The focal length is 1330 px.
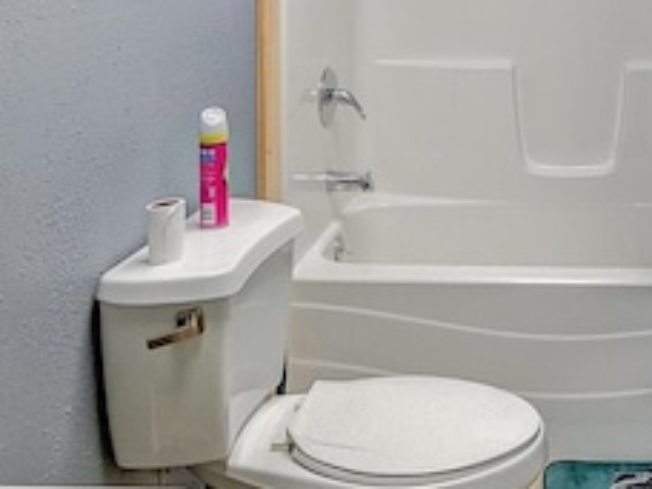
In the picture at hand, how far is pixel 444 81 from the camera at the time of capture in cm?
400

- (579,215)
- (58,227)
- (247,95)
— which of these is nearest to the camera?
(58,227)

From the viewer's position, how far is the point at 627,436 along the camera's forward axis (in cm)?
317

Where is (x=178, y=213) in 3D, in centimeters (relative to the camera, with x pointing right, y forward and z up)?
(-22, 208, 5)

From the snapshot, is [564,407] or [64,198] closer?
[64,198]

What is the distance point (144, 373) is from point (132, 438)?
4.3 inches

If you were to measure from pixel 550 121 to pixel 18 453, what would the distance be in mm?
2551

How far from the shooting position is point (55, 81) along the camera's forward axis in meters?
1.82

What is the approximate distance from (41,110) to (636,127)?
2505 mm

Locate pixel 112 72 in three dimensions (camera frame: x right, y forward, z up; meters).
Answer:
(-0.31, 2.02, 0.25)

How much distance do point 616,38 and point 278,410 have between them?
2.06 metres

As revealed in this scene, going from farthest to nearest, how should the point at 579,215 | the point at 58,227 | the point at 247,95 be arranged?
1. the point at 579,215
2. the point at 247,95
3. the point at 58,227

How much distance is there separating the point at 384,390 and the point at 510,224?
169 centimetres

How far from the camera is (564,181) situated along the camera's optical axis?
3946mm

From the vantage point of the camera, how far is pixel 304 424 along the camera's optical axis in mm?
2211

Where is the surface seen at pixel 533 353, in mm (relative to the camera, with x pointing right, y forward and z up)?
(496, 3135, -260)

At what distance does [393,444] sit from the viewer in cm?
214

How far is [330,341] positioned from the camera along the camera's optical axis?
3173mm

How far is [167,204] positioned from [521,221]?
6.70 feet

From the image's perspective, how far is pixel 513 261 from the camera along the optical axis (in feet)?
13.0

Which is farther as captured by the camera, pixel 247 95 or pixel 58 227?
pixel 247 95

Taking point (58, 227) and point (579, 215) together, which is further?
point (579, 215)

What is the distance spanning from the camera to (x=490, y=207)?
397 cm
